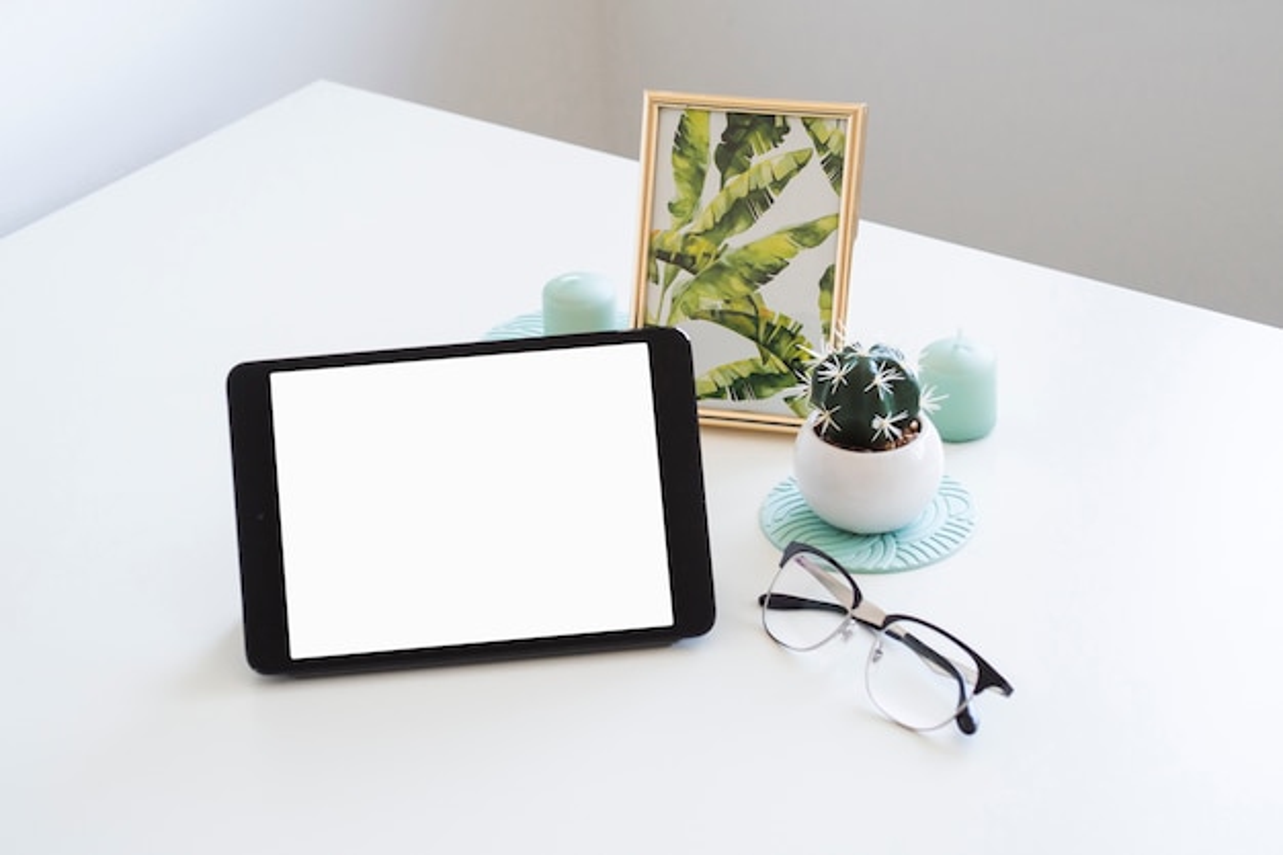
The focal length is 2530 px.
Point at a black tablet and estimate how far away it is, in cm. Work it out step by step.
Position in the image: (470, 501)
Endpoints: (236, 521), (699, 484)
Span in the image = sqrt((699 - 236)^2 + (521 - 484)^2) = 464 px
True span: about 20.8 cm
Depth = focal length * true span / span in the image = 2530 * 20.8 / 464 = 113.4 cm
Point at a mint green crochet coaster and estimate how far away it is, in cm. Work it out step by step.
Position in the image: (874, 548)
Endpoints: (763, 527), (970, 534)
Span in the image = sqrt((970 - 763)^2 + (534 - 527)^2) = 207 px
True span: about 9.7 cm
Depth = focal length * true span / span in the image = 2530 * 9.7 / 207 = 118.6 cm
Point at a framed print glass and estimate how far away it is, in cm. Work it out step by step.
Position in the image: (747, 240)
Endpoints: (747, 101), (747, 425)
Span in the image = 425 - 101 = 324 px
True span: about 16.2 cm
Depth = focal length * true span / span in the image = 2530 * 16.2 / 324 = 126.5 cm
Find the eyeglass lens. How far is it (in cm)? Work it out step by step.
Position in the image: (919, 675)
Endpoints: (878, 634), (958, 712)
Span in the image = sqrt((958 - 878)^2 + (712 - 634)^2) = 112 px
True span: about 4.9 cm
Depth = focal length * true span / span in the image = 2530 * 4.9 / 112 = 110.7 cm
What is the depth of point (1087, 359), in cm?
131.3
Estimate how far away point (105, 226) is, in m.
1.53
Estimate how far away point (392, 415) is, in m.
1.15
